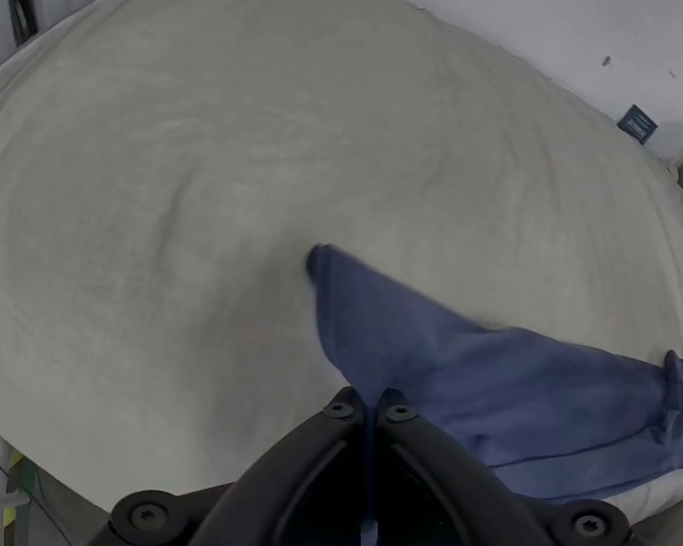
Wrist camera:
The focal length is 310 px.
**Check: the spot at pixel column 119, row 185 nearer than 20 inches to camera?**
Yep.

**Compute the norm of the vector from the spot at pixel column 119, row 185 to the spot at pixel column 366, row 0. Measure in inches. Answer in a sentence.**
Measured point to point, the spot at pixel column 119, row 185 and the spot at pixel column 366, row 0 are 30.2 inches apart.

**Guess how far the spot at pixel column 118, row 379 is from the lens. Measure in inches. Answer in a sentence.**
The camera is separated from the spot at pixel column 118, row 379 by 6.5 inches.

